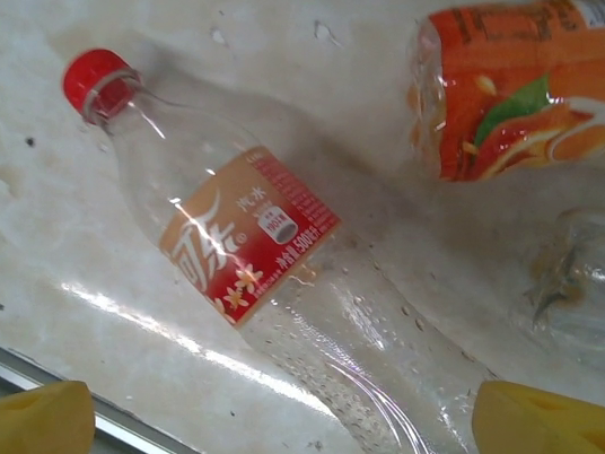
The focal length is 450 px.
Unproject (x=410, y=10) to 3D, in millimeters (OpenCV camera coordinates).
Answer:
(50, -100, 209)

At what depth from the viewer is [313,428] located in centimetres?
21.3

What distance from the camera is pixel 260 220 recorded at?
15.5 cm

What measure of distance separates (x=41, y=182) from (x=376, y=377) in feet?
0.64

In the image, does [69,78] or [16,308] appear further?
[16,308]

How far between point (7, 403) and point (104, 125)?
0.14 m

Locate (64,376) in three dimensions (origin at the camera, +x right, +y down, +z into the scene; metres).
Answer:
(-0.126, 0.079, 0.226)

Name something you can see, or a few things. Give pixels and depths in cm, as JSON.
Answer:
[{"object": "red-capped bottle", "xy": [260, 242], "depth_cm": 15.3}]

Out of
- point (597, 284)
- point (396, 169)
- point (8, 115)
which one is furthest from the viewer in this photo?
point (8, 115)

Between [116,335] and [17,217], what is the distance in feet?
0.28

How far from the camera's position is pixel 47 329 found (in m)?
0.23

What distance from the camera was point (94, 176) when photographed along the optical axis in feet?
0.74

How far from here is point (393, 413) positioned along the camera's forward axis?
6.25 inches

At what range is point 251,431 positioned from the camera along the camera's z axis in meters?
0.22

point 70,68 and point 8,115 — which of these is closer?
point 70,68

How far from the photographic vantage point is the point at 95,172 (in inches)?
8.83

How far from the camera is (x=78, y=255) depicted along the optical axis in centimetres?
22.5

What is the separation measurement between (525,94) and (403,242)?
0.275 feet
